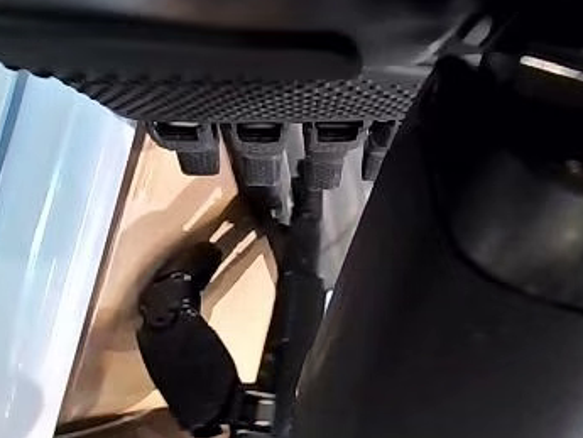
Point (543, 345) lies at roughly 62 mm from the camera.
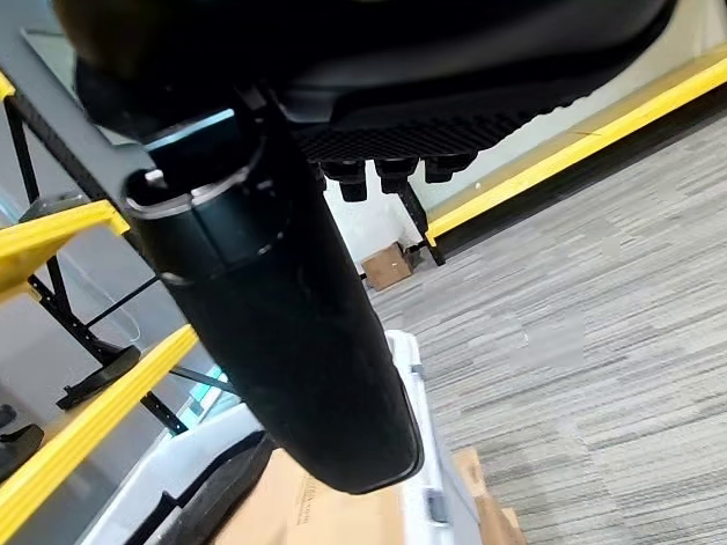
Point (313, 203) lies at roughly 62 mm from the camera.
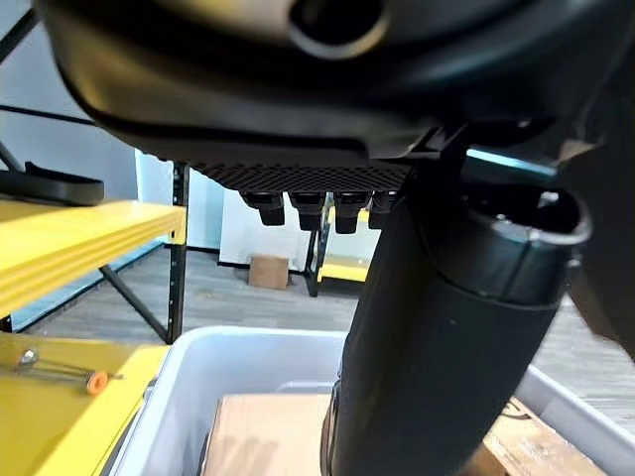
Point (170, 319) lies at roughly 848 mm from the camera.
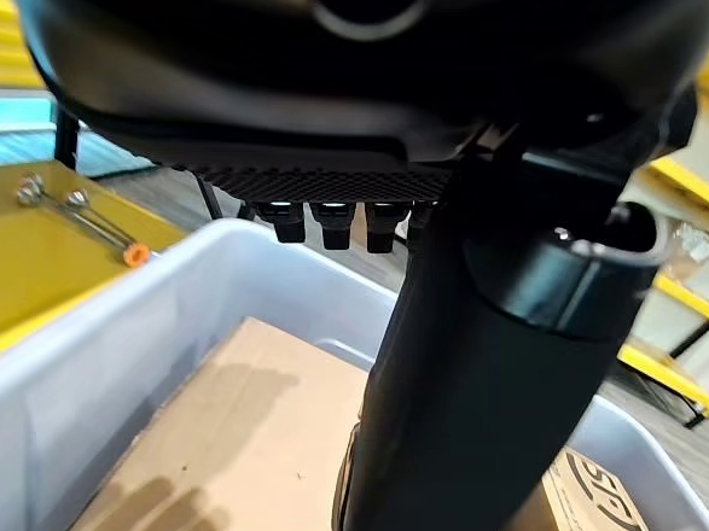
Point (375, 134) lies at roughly 58 mm from the camera.
